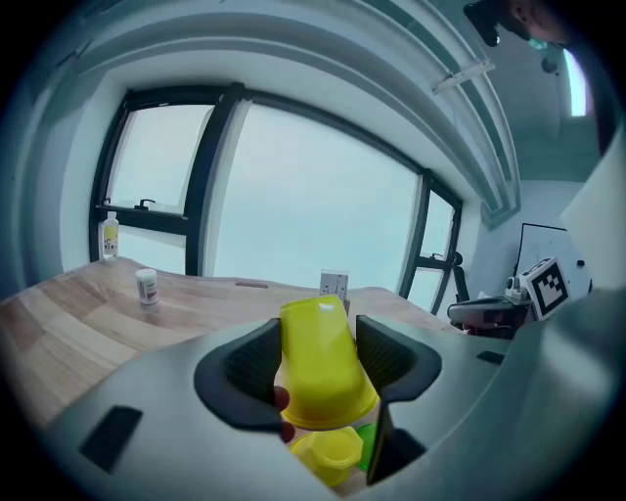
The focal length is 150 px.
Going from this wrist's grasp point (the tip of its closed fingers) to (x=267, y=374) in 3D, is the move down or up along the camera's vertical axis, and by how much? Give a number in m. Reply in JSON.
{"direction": "down", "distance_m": 0.019}

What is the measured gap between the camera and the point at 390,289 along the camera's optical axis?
128.7cm

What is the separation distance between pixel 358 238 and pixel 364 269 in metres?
0.263

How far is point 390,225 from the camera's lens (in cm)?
116.0

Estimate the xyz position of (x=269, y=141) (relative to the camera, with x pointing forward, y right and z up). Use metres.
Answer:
(0.762, -0.274, 0.638)

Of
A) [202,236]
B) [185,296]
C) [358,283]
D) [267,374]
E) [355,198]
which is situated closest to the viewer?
[267,374]

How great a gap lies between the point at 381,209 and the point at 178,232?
1.368m

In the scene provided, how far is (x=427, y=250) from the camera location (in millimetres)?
1361

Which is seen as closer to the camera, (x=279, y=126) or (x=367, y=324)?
(x=367, y=324)

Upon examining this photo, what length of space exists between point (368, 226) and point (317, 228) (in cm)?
41.3

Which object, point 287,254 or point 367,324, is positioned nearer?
point 367,324

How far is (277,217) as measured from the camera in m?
0.862

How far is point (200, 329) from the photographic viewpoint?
0.795 ft

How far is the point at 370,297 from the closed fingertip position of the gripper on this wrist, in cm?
57.6

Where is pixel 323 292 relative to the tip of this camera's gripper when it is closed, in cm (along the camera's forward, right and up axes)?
(28.4, 1.5, -7.1)

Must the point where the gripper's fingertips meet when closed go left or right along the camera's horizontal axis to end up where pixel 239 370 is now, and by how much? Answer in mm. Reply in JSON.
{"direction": "left", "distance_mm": 41}

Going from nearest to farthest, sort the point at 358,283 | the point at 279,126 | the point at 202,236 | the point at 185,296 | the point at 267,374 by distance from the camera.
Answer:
1. the point at 267,374
2. the point at 185,296
3. the point at 202,236
4. the point at 279,126
5. the point at 358,283

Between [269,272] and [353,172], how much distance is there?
89.3cm

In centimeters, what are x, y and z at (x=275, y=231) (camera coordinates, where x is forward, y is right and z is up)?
(87.1, -23.8, 9.3)

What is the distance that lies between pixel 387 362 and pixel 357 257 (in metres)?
1.078

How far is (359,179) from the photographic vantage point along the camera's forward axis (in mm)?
995

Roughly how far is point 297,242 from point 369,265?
2.026ft

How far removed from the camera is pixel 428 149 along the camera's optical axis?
83.9cm

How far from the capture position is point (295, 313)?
3.39 inches

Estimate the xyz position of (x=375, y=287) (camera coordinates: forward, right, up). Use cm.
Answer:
(77.3, 33.5, -22.5)

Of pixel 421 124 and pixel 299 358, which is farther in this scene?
pixel 421 124

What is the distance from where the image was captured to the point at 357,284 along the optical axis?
1137mm
